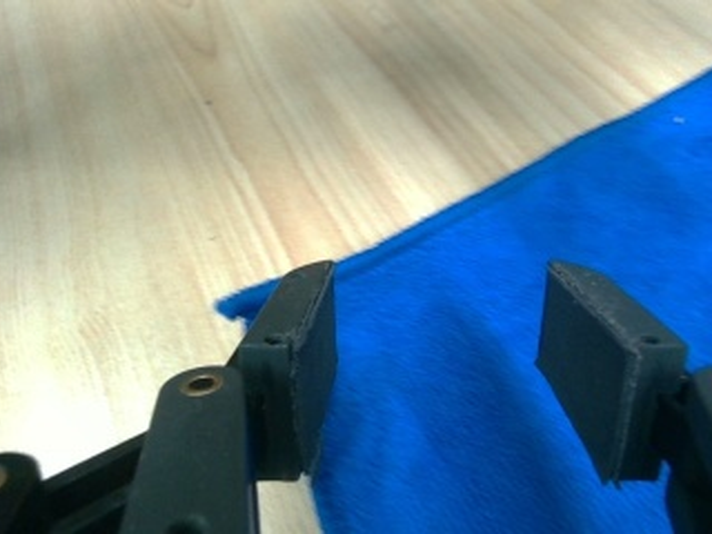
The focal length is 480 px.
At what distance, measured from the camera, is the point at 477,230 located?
0.15 metres

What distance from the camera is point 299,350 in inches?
2.85

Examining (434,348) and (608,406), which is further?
(434,348)

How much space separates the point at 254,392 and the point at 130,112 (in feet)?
0.57

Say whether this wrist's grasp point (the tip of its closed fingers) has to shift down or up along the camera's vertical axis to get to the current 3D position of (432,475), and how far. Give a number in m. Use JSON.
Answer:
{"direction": "down", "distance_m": 0.044}

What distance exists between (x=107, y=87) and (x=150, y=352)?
0.415 ft

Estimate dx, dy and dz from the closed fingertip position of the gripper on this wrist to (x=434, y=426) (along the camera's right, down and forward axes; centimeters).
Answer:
(0.2, 3.4, 1.5)

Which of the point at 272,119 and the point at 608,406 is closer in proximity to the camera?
the point at 608,406

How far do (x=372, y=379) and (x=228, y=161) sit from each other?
0.330ft

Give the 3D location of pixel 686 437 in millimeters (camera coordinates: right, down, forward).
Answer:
(45, 23, 61)

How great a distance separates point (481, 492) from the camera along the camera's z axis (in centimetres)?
11.7

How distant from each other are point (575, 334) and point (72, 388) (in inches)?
5.60

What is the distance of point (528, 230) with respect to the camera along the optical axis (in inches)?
5.90

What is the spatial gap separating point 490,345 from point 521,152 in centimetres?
7.3

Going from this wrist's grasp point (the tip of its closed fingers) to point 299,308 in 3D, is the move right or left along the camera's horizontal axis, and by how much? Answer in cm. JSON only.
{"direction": "left", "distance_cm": 2.8}

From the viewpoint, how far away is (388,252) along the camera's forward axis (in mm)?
154

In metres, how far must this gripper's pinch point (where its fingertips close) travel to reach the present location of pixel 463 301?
0.03

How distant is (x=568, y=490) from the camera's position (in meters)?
0.11

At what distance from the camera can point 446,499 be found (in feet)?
0.39

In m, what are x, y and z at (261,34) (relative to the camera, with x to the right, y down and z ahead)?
(-0.041, -0.103, 0.217)

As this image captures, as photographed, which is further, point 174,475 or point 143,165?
point 143,165

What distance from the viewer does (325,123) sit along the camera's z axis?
0.19 metres

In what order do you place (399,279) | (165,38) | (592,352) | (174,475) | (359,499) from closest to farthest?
(174,475) → (592,352) → (359,499) → (399,279) → (165,38)

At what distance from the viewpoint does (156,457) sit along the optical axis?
0.06 metres

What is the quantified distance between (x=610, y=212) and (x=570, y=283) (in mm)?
76

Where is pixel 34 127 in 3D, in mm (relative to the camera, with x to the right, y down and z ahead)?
(-130, -57, 208)

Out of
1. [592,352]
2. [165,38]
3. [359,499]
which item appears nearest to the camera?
[592,352]
